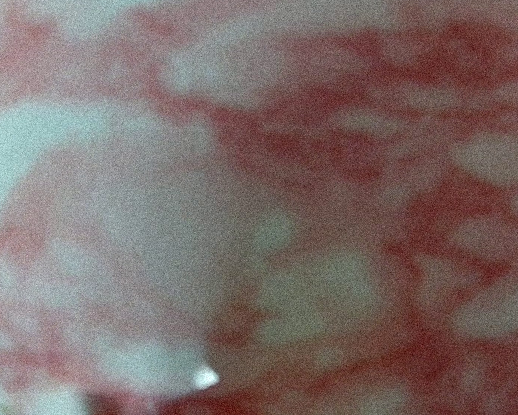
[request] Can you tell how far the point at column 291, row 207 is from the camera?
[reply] 84 millimetres.
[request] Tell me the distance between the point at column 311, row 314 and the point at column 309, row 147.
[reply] 29 millimetres.
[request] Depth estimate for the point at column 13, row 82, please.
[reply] 103 millimetres.
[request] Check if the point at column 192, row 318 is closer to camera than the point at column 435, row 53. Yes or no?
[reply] No.
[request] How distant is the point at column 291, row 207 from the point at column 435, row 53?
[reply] 35 millimetres.
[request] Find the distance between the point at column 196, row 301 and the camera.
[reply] 97 millimetres.
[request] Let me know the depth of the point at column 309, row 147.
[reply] 80 millimetres.
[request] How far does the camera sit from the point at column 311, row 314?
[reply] 88 millimetres.
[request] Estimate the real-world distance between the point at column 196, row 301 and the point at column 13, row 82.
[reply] 65 millimetres.
